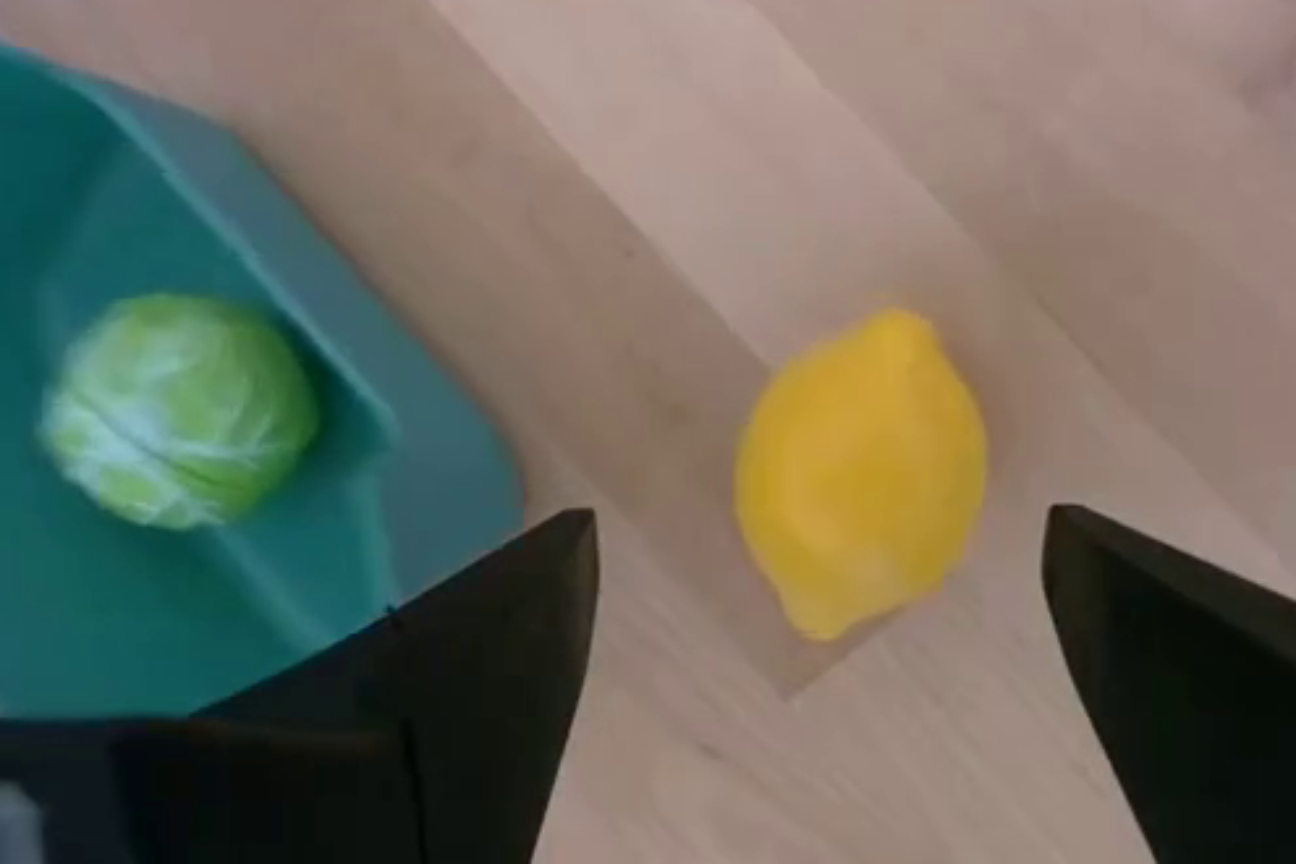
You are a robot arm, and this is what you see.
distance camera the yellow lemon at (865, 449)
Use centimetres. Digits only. 13.5
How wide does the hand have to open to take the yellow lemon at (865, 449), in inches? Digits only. 1.8
